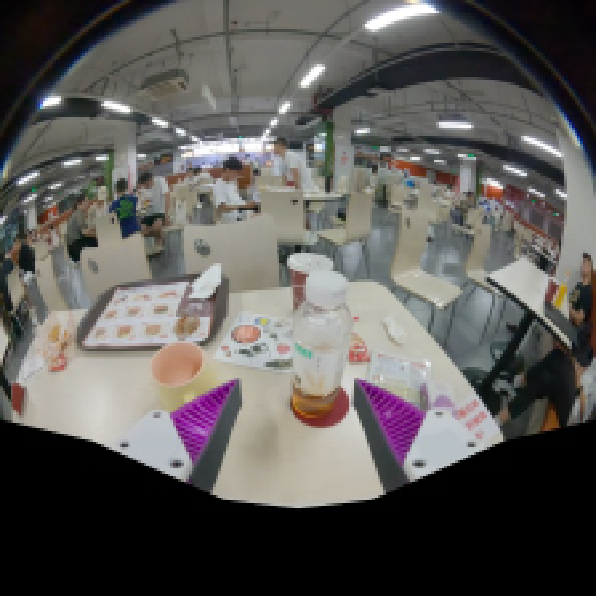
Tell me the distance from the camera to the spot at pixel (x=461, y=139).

15 ft

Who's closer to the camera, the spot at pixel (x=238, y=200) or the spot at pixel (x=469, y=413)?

the spot at pixel (x=469, y=413)

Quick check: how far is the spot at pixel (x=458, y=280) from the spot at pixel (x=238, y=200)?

9 ft

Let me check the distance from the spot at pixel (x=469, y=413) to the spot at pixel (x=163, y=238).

12 ft

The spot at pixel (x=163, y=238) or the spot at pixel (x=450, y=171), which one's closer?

the spot at pixel (x=163, y=238)

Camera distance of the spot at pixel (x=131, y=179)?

17 ft

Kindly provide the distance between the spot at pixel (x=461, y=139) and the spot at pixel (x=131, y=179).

35 ft

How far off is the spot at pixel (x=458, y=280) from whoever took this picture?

8 ft

